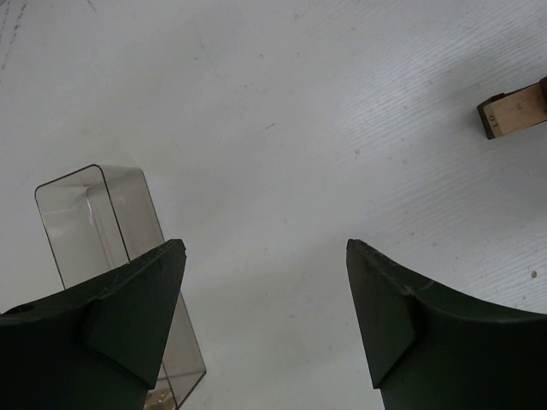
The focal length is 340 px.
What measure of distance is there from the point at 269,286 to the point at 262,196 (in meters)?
0.086

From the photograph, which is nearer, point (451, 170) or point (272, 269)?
point (451, 170)

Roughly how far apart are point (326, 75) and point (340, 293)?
0.195 meters

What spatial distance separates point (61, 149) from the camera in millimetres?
362

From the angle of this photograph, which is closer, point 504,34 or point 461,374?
point 461,374

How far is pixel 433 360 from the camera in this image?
0.218 ft

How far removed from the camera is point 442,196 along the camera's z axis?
278 mm

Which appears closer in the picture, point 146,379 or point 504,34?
point 146,379

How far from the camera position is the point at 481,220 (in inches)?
10.74

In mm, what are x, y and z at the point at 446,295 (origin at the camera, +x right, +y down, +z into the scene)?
(42, 21, 82)

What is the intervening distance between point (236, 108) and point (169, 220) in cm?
12.9

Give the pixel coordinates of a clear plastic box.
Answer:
(94,222)

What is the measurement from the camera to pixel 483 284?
0.276 metres

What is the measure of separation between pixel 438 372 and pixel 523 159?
0.266 m

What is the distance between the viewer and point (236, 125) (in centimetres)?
31.4

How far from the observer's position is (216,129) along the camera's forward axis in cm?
31.9

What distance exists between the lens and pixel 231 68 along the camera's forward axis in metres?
0.311

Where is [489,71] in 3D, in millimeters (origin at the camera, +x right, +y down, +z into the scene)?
(170, -110, 263)
